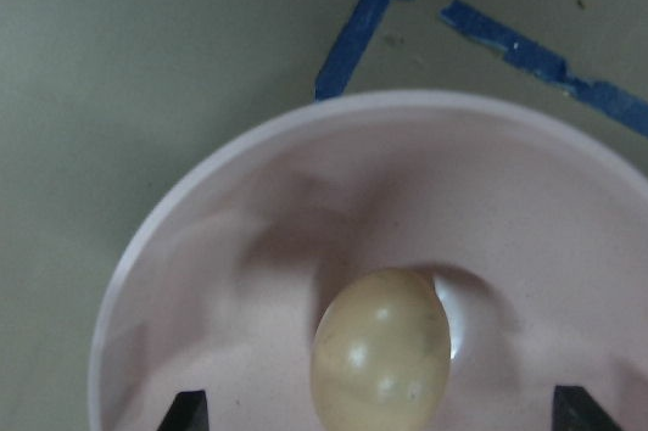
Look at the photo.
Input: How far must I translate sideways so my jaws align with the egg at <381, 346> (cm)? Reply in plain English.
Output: 0.2 cm right to line up with the egg at <381, 346>.
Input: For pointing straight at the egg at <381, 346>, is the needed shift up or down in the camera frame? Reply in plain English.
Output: Go up.
